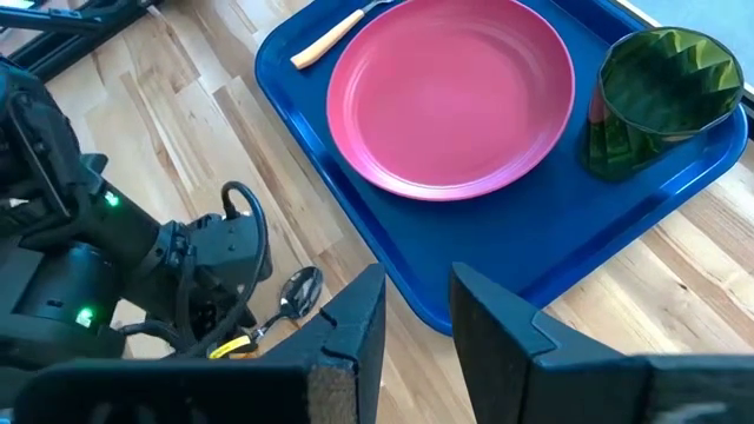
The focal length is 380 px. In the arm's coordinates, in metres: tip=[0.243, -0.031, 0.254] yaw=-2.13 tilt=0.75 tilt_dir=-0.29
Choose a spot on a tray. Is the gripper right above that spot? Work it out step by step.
Tray: at (535, 240)
Going straight down, the gripper lands at: (465, 331)
Offset right in the image ≈ 0.073 m
Offset up in the image ≈ 0.082 m
Image right, in the arm's axes = (cos(yaw), sin(yaw)) = (cos(-2.13), sin(-2.13)) = (-0.531, -0.848)
Image up, in the arm's axes = (-sin(yaw), cos(yaw)) = (0.848, -0.531)
Move = offset right · image right + offset up · image up = 0.073 · (-0.531, -0.848) + 0.082 · (0.848, -0.531) = (0.031, -0.105) m
New position = tip + move = (0.243, -0.031) + (0.031, -0.105) = (0.274, -0.136) m
Length of the move = √(0.031² + (-0.105)²) = 0.109 m
Lined up (within 0.02 m)? 0.109 ≥ 0.02, so no
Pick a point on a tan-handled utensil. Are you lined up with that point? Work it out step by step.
Tan-handled utensil: at (310, 54)
Going straight down, the gripper lands at: (465, 331)
Offset right in the image ≈ -0.165 m
Offset up in the image ≈ 0.332 m
Image right, in the arm's axes = (cos(yaw), sin(yaw)) = (cos(-2.13), sin(-2.13)) = (-0.531, -0.848)
Image up, in the arm's axes = (-sin(yaw), cos(yaw)) = (0.848, -0.531)
Move = offset right · image right + offset up · image up = -0.165 · (-0.531, -0.848) + 0.332 · (0.848, -0.531) = (0.369, -0.036) m
New position = tip + move = (0.243, -0.031) + (0.369, -0.036) = (0.612, -0.067) m
Length of the move = √(0.369² + (-0.036)²) = 0.371 m
Lined up (within 0.02 m)? 0.371 ≥ 0.02, so no
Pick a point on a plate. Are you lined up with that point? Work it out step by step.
Plate: at (451, 87)
Going straight down, the gripper lands at: (465, 331)
Offset right in the image ≈ 0.004 m
Offset up in the image ≈ 0.259 m
Image right, in the arm's axes = (cos(yaw), sin(yaw)) = (cos(-2.13), sin(-2.13)) = (-0.531, -0.848)
Image up, in the arm's axes = (-sin(yaw), cos(yaw)) = (0.848, -0.531)
Move = offset right · image right + offset up · image up = 0.004 · (-0.531, -0.848) + 0.259 · (0.848, -0.531) = (0.218, -0.141) m
New position = tip + move = (0.243, -0.031) + (0.218, -0.141) = (0.461, -0.172) m
Length of the move = √(0.218² + (-0.141)²) = 0.260 m
Lined up (within 0.02 m)? 0.260 ≥ 0.02, so no
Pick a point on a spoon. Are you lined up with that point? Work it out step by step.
Spoon: at (302, 287)
Going straight down, the gripper lands at: (465, 331)
Offset right in the image ≈ -0.161 m
Offset up in the image ≈ 0.044 m
Image right, in the arm's axes = (cos(yaw), sin(yaw)) = (cos(-2.13), sin(-2.13)) = (-0.531, -0.848)
Image up, in the arm's axes = (-sin(yaw), cos(yaw)) = (0.848, -0.531)
Move = offset right · image right + offset up · image up = -0.161 · (-0.531, -0.848) + 0.044 · (0.848, -0.531) = (0.123, 0.113) m
New position = tip + move = (0.243, -0.031) + (0.123, 0.113) = (0.366, 0.082) m
Length of the move = √(0.123² + 0.113²) = 0.167 m
Lined up (within 0.02 m)? 0.167 ≥ 0.02, so no
